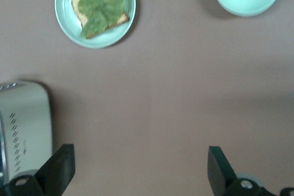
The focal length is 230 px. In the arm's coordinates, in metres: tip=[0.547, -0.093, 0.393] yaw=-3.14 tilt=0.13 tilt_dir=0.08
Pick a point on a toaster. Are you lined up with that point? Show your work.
Toaster: pixel (22, 123)
Where the gripper would land: (172, 81)
Gap right in the picture ≈ -0.319 m
Gap up in the picture ≈ -0.074 m
Picture right, in the arm's axes = (cos(yaw), sin(yaw)) = (cos(-3.14), sin(-3.14)) = (-1.000, -0.002)
Picture up, in the arm's axes = (-sin(yaw), cos(yaw)) = (0.002, -1.000)
Move = gap right × picture right + gap up × picture up = -0.319 × (-1.000, -0.002) + (-0.074) × (0.002, -1.000) = (0.319, 0.075) m
Goal = tip + move = (0.547, -0.093) + (0.319, 0.075) = (0.866, -0.018) m
Distance to move = √(0.319² + 0.075²) = 0.328 m
Lined up (within 0.02 m)? 0.328 ≥ 0.02, so no
